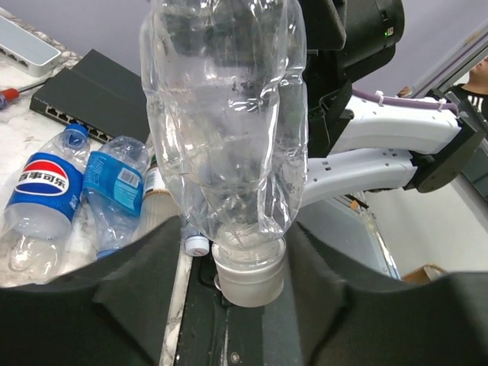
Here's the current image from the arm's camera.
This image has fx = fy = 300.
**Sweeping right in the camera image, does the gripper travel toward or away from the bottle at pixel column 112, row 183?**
Away from

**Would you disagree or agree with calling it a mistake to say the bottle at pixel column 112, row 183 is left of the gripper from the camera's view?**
Disagree

